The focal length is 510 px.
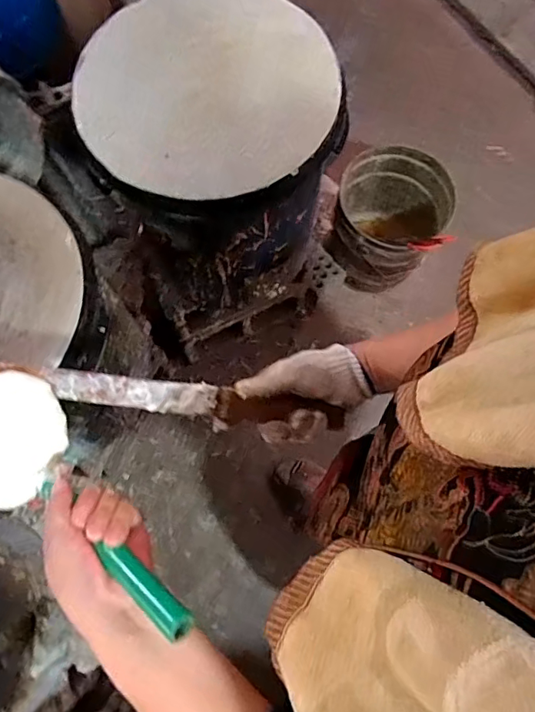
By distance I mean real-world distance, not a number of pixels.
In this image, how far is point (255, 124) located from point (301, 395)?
0.407 metres

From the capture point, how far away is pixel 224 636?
48.91 inches

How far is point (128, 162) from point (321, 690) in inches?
25.18

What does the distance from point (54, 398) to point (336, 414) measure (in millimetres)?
279

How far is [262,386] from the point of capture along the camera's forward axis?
0.511m

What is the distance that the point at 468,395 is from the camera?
0.227 metres

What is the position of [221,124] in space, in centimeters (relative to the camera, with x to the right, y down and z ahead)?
(-6.5, -32.1, 70.5)

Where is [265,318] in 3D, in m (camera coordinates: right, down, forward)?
(-0.008, -0.106, 1.437)

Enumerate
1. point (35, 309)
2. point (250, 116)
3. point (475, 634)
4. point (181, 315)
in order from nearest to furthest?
1. point (475, 634)
2. point (35, 309)
3. point (250, 116)
4. point (181, 315)

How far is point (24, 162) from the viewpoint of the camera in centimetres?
89.0

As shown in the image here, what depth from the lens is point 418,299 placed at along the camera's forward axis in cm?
143.1

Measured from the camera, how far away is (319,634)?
0.252m

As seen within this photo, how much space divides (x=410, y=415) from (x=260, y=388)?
0.884 feet

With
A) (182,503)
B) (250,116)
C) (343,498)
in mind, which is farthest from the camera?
(182,503)

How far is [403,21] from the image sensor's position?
4.862ft

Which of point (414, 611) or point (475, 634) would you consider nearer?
point (475, 634)

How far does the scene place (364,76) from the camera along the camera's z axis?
1.526 meters

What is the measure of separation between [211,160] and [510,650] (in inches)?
25.64

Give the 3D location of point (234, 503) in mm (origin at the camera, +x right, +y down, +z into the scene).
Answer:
(-88, 387, 1333)

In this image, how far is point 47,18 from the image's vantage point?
1073mm

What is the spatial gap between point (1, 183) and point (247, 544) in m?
1.014

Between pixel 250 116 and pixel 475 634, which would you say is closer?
pixel 475 634

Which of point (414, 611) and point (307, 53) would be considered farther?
point (307, 53)
